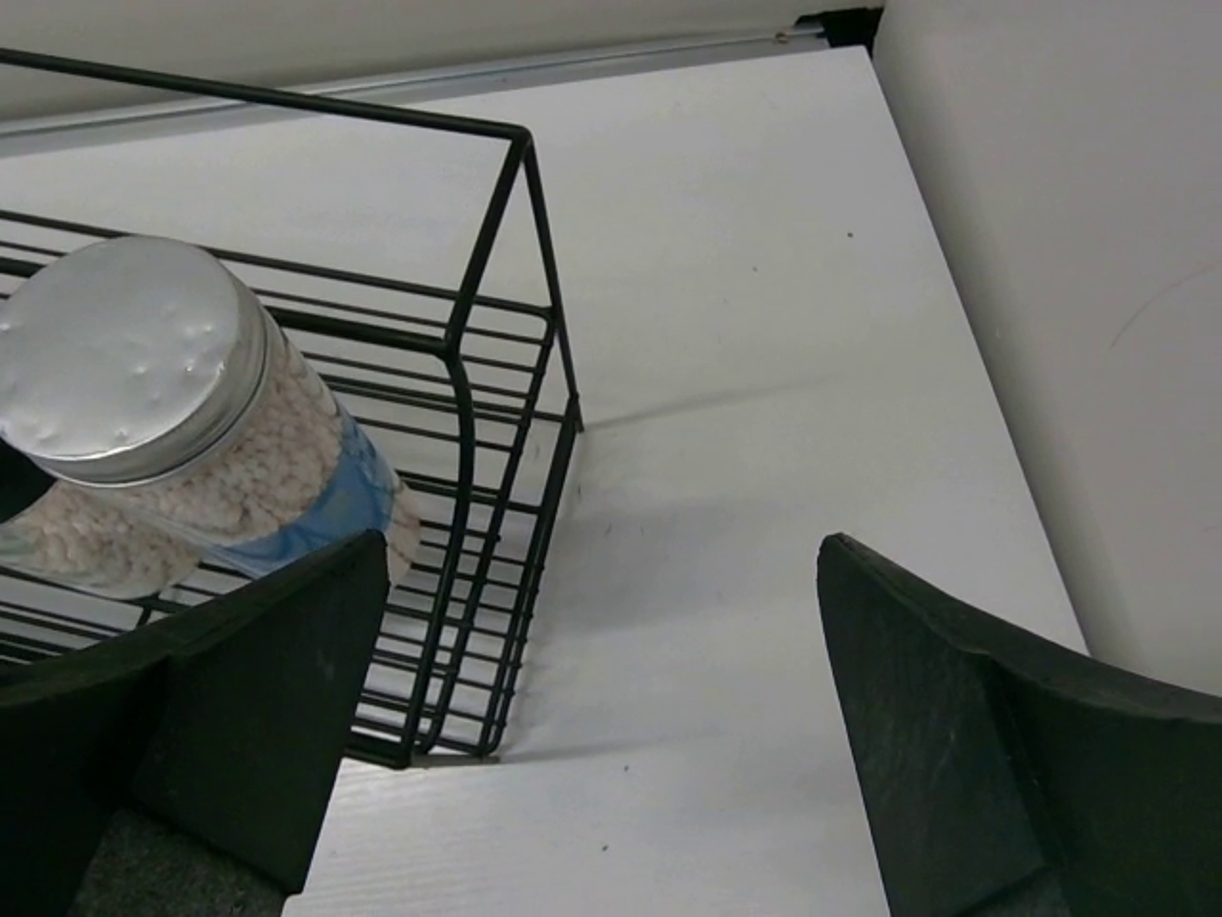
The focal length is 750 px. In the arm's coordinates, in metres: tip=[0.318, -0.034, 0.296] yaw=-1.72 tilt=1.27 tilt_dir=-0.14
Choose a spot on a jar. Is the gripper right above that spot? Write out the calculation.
Jar: pixel (155, 386)
Where the gripper would land: (635, 688)
Offset right in the picture ~ -0.093 m
Offset up in the picture ~ 0.033 m
Picture right, in the arm's axes = (cos(yaw), sin(yaw)) = (cos(-1.72), sin(-1.72)) = (-0.149, -0.989)
Picture up, in the arm's axes = (-sin(yaw), cos(yaw)) = (0.989, -0.149)
Move = offset right * picture right + offset up * picture up = -0.093 * (-0.149, -0.989) + 0.033 * (0.989, -0.149) = (0.046, 0.087) m
Goal = tip + move = (0.318, -0.034) + (0.046, 0.087) = (0.364, 0.053) m
Length of the move = sqrt(0.046**2 + 0.087**2) = 0.098 m
Lined up (within 0.02 m)? 0.098 >= 0.02, so no
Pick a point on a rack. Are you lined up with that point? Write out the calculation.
Rack: pixel (409, 383)
Where the gripper would land: (635, 688)
Offset right in the picture ~ -0.143 m
Offset up in the picture ~ 0.185 m
Picture right, in the arm's axes = (cos(yaw), sin(yaw)) = (cos(-1.72), sin(-1.72)) = (-0.149, -0.989)
Picture up, in the arm's axes = (-sin(yaw), cos(yaw)) = (0.989, -0.149)
Move = offset right * picture right + offset up * picture up = -0.143 * (-0.149, -0.989) + 0.185 * (0.989, -0.149) = (0.204, 0.114) m
Goal = tip + move = (0.318, -0.034) + (0.204, 0.114) = (0.522, 0.080) m
Length of the move = sqrt(0.204**2 + 0.114**2) = 0.234 m
Lined up (within 0.02 m)? 0.234 >= 0.02, so no
